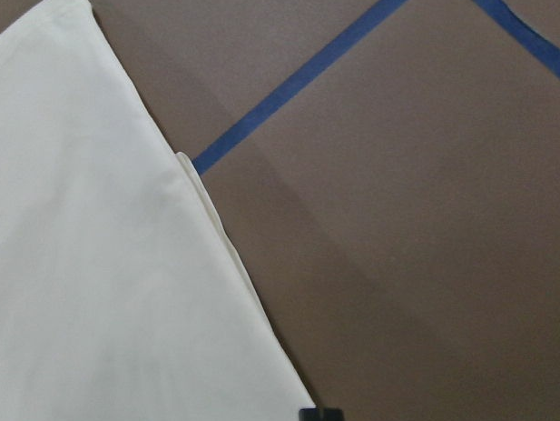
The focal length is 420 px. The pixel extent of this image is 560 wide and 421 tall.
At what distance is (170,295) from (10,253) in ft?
0.347

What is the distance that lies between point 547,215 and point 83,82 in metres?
0.258

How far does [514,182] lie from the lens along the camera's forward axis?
0.186m

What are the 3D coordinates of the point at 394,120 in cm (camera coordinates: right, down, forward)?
(5.6, -4.4, 20.3)

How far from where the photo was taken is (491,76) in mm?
195

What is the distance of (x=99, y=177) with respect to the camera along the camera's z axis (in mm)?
240

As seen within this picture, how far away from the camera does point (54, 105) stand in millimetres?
255

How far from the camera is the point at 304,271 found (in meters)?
0.203

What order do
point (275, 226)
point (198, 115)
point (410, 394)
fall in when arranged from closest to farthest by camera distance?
point (410, 394)
point (275, 226)
point (198, 115)

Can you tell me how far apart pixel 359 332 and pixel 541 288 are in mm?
80

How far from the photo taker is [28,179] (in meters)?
0.252

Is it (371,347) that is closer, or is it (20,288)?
(371,347)

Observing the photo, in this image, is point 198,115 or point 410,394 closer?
point 410,394

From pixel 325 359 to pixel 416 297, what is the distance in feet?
0.166

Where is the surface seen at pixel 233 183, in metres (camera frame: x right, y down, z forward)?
(-0.024, -0.014, 0.219)

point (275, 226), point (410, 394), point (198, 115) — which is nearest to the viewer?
point (410, 394)

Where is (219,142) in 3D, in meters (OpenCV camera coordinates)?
(-0.033, -0.036, 0.225)

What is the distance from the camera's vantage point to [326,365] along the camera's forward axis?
0.639ft

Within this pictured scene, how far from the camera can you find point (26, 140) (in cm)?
25.7

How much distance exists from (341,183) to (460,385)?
0.104 meters

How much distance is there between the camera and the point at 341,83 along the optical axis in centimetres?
21.3

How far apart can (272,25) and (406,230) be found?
0.130m

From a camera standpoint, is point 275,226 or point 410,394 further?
point 275,226
